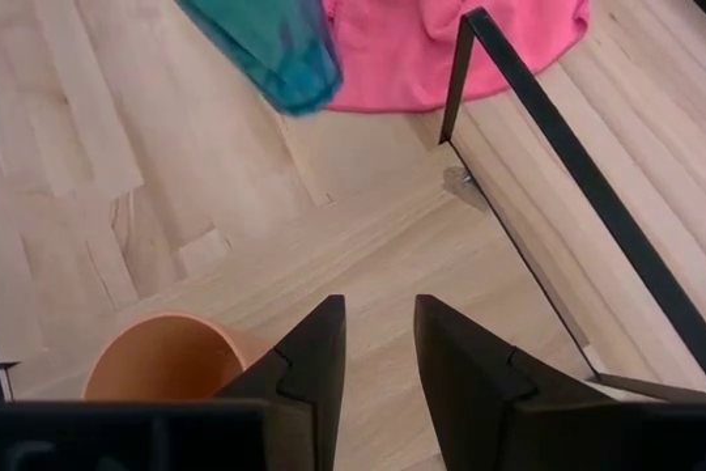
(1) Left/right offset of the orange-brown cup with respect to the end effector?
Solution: left by 11.2 cm
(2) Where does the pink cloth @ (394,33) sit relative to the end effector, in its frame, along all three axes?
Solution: right by 3.5 cm, up by 9.9 cm and forward by 35.4 cm
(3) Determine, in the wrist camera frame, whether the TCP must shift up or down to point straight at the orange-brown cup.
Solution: down
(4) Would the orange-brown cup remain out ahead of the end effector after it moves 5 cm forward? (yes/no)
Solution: yes
